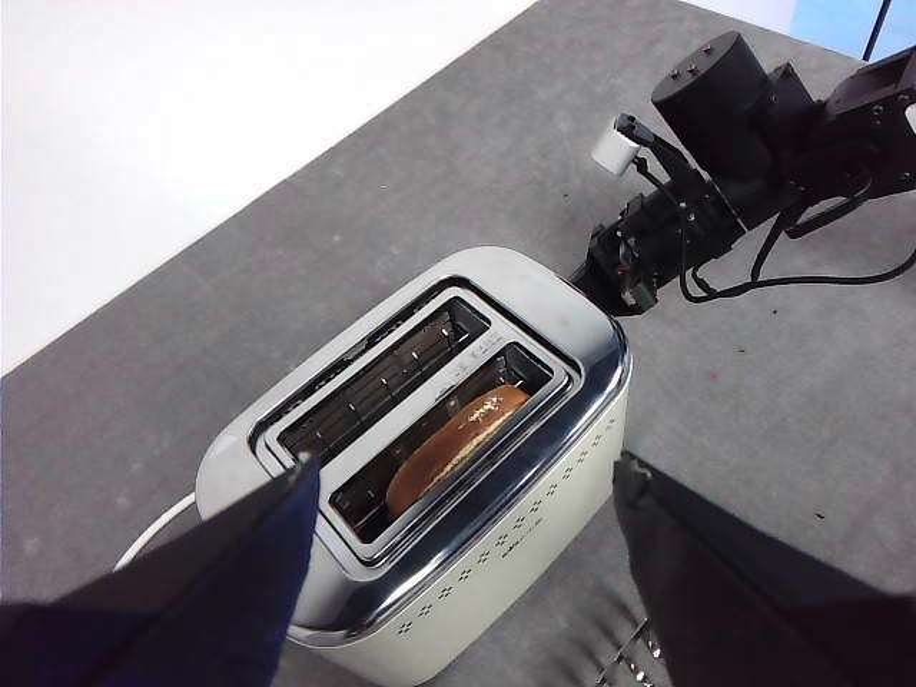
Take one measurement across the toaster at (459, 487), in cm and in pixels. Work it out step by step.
True span ≈ 21.2 cm
Endpoints: (335, 339), (535, 578)
Span in the image = √((535 − 335)² + (578 − 339)²) = 312 px
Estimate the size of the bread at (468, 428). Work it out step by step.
True span ≈ 9.8 cm
Endpoints: (386, 503), (515, 387)
Span in the image = √((515 − 386)² + (503 − 387)²) = 173 px
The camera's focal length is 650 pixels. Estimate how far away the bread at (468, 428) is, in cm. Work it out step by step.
Distance = focal length × true span / span in the image = 650 × 9.8 / 173 = 36.8 cm
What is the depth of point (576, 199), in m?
0.694
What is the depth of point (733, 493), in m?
0.496
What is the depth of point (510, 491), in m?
0.335
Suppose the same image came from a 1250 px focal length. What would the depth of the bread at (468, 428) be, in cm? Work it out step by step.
Distance = focal length × true span / span in the image = 1250 × 9.8 / 173 = 70.8 cm
